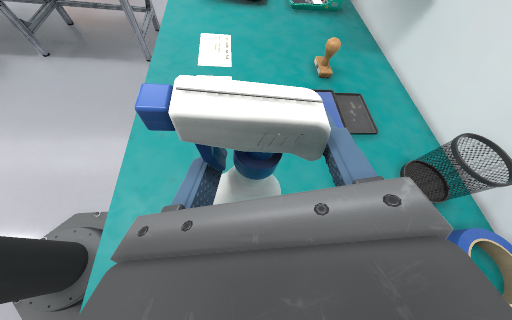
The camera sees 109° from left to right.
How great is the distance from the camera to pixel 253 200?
0.07m

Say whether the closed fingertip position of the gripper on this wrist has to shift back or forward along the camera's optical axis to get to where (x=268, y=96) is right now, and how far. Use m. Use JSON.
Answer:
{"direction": "back", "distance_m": 0.070}

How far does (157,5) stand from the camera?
6.099ft

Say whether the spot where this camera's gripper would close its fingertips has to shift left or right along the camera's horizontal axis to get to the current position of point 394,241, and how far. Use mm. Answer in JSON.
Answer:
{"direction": "right", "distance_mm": 27}

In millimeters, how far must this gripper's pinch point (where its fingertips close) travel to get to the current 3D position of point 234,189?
56

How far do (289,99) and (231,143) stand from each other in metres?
0.04

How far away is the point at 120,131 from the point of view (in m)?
1.16

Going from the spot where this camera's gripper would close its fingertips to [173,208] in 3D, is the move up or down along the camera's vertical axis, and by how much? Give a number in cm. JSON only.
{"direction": "down", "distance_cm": 4.6}

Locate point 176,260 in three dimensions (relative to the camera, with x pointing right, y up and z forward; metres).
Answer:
(-0.027, -0.034, 0.061)

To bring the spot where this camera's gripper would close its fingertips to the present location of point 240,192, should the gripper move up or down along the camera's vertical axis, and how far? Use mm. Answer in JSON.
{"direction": "down", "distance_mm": 50}

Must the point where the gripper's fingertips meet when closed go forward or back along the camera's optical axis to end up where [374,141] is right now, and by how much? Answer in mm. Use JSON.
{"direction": "forward", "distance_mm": 218}

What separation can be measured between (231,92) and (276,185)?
12.8cm

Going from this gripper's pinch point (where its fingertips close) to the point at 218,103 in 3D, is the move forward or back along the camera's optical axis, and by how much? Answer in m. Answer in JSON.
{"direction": "back", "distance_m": 0.075}

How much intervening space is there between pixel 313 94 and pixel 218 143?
5.4 cm

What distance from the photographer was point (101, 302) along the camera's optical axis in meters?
0.06

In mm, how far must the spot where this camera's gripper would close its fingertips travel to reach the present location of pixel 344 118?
301

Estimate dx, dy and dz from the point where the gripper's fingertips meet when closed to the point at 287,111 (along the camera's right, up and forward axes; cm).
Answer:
(0.5, 0.1, -7.0)

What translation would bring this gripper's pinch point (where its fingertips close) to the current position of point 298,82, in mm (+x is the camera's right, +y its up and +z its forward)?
(90, 159, 275)

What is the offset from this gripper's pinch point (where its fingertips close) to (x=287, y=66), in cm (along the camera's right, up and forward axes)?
(6.8, 20.8, 29.7)

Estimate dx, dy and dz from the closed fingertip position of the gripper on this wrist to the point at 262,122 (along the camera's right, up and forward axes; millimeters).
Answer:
(-6, -5, -72)
